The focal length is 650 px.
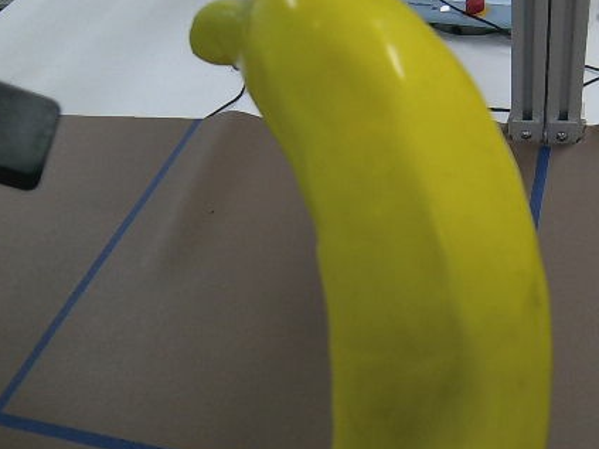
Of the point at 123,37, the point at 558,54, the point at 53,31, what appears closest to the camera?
the point at 558,54

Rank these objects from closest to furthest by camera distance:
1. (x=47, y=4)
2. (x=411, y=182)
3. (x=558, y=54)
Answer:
1. (x=411, y=182)
2. (x=558, y=54)
3. (x=47, y=4)

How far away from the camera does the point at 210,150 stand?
0.742m

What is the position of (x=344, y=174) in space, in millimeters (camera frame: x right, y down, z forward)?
(8, -8, 111)

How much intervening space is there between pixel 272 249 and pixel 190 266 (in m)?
0.078

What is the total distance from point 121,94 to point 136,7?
0.314 m

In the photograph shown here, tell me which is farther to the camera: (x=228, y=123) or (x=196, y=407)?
(x=228, y=123)

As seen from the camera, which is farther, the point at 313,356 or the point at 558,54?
the point at 558,54

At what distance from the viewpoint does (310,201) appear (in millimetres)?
118

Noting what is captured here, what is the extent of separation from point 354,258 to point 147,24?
4.063ft

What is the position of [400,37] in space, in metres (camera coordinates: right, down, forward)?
(0.017, -0.032, 0.113)

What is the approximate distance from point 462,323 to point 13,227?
2.311ft

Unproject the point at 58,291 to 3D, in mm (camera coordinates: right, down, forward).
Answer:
(-226, 63, 634)

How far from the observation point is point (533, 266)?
4.35 inches

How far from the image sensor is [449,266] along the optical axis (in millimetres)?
103

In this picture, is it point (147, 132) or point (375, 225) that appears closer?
point (375, 225)

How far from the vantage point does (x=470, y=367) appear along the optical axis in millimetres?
104

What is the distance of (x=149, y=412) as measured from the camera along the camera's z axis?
506 mm

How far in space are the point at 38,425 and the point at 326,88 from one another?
49.5 cm

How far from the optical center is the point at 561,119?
0.595 m

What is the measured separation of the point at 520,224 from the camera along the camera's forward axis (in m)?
0.111

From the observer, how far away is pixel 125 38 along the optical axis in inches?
48.53

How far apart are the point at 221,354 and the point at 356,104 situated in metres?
0.444
